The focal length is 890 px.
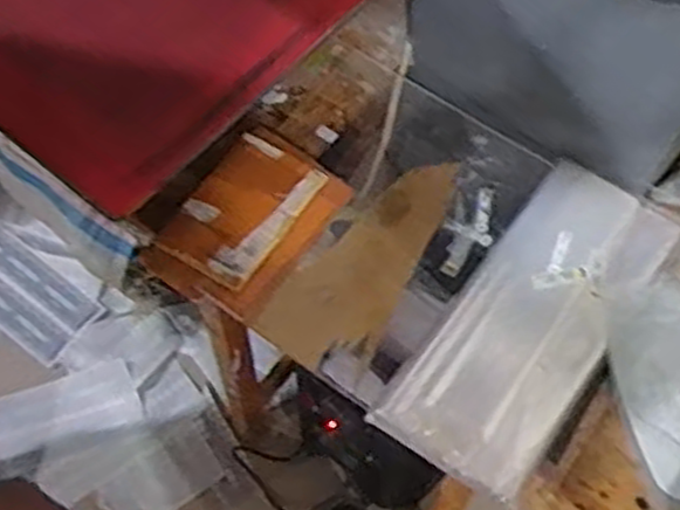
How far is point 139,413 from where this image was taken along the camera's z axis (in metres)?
1.664

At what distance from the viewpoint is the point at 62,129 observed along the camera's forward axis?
1.176m

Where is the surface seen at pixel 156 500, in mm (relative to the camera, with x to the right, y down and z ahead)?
(-328, 438, 1595)

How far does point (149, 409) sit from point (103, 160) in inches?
23.79

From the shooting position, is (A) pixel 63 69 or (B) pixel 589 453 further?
(A) pixel 63 69

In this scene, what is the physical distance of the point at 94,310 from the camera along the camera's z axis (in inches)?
67.95

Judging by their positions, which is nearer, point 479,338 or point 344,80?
point 479,338

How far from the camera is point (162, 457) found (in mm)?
1593

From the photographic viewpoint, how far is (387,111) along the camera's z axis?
3.446ft

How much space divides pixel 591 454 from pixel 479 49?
0.444 meters

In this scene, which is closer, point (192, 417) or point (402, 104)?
point (402, 104)

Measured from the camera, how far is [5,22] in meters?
1.008

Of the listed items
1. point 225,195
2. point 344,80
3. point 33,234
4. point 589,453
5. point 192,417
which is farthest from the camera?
point 33,234

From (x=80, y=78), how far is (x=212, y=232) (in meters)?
0.305

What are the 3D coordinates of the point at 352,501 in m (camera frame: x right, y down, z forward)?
(0.022, 0.421, 1.521)

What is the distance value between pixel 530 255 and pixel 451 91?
0.800 feet

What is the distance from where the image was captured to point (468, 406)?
32.50 inches

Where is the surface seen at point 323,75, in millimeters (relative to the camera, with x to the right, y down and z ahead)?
(-19, -208, 1028)

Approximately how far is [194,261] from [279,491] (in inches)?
30.21

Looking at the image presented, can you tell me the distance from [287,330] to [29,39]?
0.455 metres

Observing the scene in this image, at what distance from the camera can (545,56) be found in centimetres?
90.9

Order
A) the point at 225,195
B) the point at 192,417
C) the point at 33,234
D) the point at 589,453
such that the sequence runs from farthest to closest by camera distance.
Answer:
the point at 33,234
the point at 192,417
the point at 225,195
the point at 589,453

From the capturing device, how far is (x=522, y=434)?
0.808m
